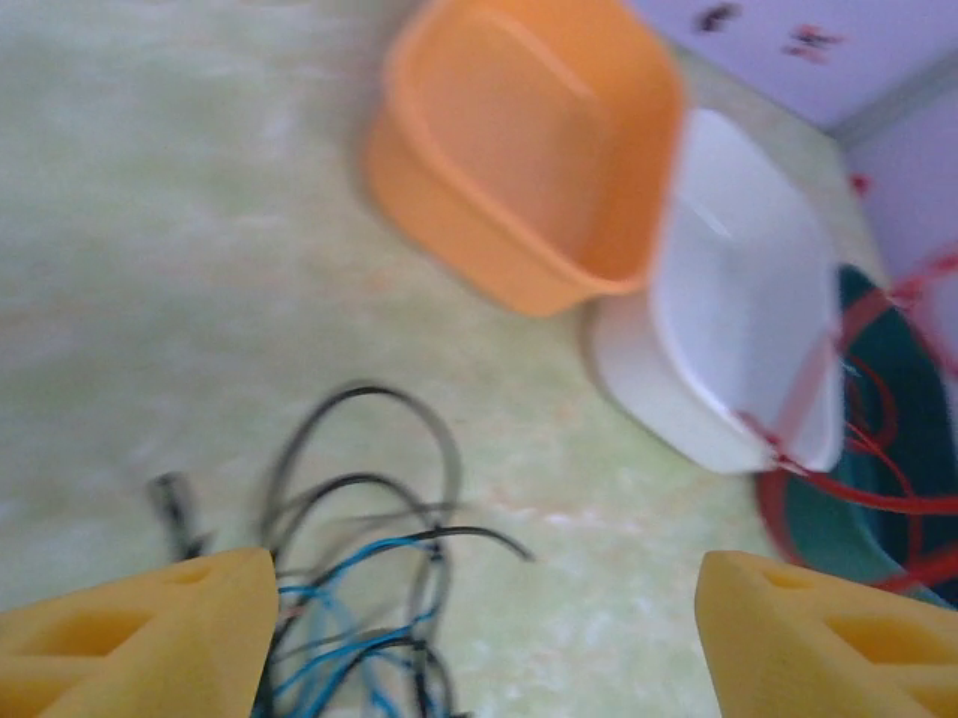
pre-approach fingertip alignment for the orange tub near (526, 135) (cm)	right: 2.3 and up: 1.2
